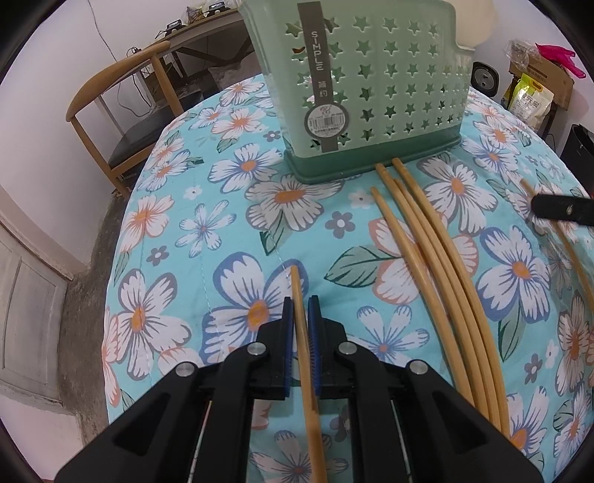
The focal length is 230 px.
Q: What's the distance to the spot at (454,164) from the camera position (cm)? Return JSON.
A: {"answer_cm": 14.4}
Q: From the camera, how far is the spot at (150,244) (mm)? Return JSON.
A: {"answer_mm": 151}
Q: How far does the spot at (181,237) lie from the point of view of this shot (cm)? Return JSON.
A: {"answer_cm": 15.2}
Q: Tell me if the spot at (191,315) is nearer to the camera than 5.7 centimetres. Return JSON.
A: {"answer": false}
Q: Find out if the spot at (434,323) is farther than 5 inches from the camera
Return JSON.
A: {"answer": false}
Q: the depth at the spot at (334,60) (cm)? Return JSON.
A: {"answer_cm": 9.0}
